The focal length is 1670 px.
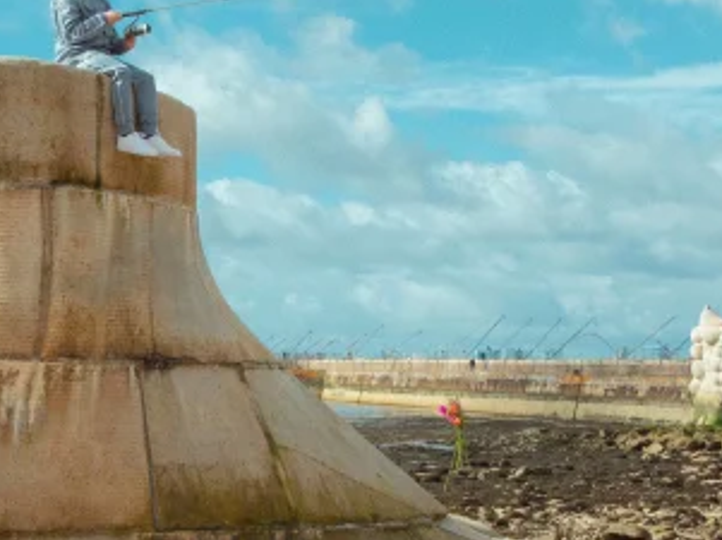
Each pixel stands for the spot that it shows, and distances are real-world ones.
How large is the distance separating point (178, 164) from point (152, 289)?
0.90 m

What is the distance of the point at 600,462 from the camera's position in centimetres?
3513

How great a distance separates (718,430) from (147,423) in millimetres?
32365

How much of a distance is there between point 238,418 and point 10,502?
1.51 meters

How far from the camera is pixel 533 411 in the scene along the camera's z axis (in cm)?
6742

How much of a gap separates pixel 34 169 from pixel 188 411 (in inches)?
65.9

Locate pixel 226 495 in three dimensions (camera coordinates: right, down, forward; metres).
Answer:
(-0.79, 1.33, 9.82)

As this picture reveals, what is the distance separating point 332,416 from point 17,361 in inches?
91.7

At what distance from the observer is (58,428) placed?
9.43 metres

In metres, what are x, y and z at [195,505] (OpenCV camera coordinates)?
(-0.96, 1.37, 9.70)

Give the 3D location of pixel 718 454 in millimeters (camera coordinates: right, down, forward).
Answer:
(7474, 3864, 34923)

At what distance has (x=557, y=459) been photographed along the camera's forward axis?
36344mm

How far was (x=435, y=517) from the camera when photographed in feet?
34.7

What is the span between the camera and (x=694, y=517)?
24.6 meters

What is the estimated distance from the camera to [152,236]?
1007cm

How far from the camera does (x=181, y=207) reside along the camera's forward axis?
34.2 feet

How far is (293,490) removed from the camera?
10.0 m

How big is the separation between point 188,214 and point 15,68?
4.97 ft
